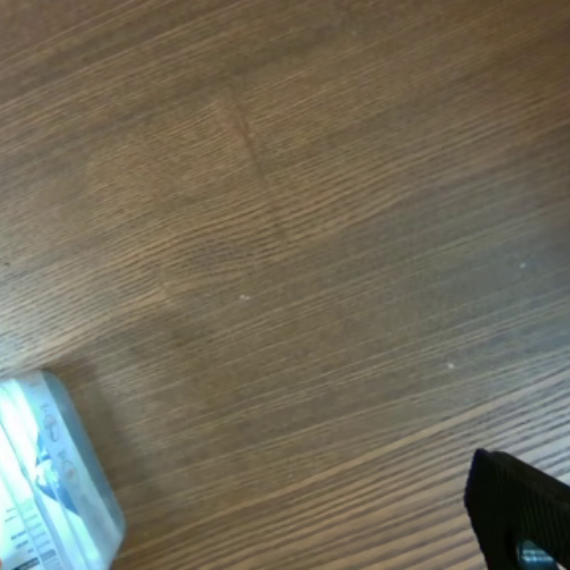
[request] Lining up with the container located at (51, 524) — what's the left/right and up/down move for the gripper? [metres]
[reply] 0.090 to the left / 0.141 down
[request] how far in front of the tool tip is the container, along the approach
[metres] Digits only.
[reply] 0.106
